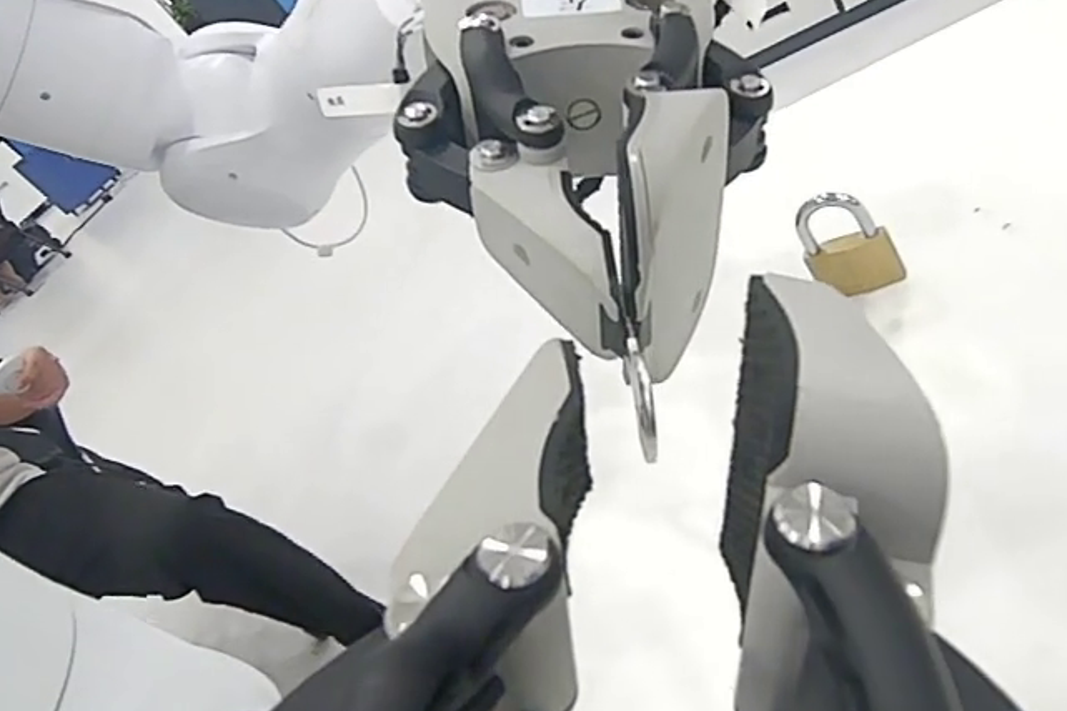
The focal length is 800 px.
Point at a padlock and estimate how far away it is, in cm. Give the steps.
Location: (861, 263)
Edges: (808, 262), (881, 228)
Span in the image = √((881 - 808)² + (262 - 228)²) = 81 px
True span ≈ 4.0 cm
Distance = focal length · true span / span in the image = 800 · 4.0 / 81 = 39.5 cm
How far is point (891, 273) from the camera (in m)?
0.415
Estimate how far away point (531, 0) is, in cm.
19.9
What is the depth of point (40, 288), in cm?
513.9
